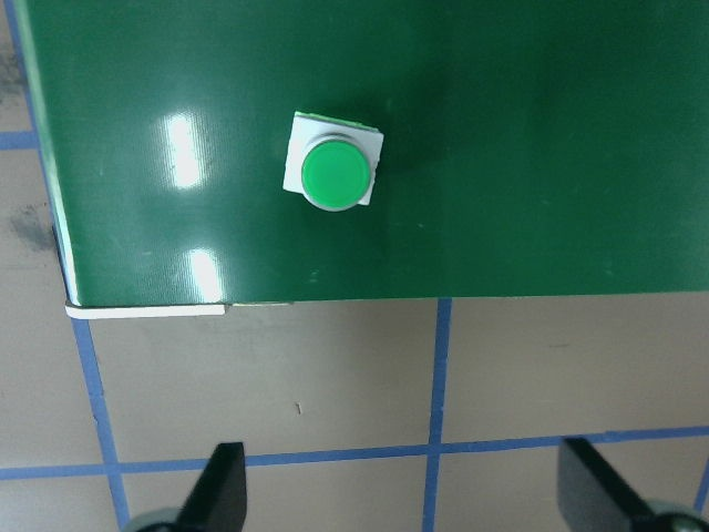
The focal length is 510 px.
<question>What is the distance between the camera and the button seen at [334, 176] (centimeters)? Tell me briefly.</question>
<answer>The distance from the camera to the button seen at [334, 176] is 21.3 centimeters.</answer>
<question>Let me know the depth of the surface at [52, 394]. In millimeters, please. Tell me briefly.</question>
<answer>The surface at [52, 394] lies at roughly 351 millimeters from the camera.</answer>
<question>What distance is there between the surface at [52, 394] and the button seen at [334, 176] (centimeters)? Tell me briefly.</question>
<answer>The distance from the surface at [52, 394] to the button seen at [334, 176] is 27.5 centimeters.</answer>
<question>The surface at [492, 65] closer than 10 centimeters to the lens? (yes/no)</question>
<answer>no</answer>
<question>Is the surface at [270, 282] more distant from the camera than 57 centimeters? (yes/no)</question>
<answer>no</answer>
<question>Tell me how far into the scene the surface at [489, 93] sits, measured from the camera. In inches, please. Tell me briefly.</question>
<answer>Looking through the camera, the surface at [489, 93] is about 9.5 inches away.</answer>
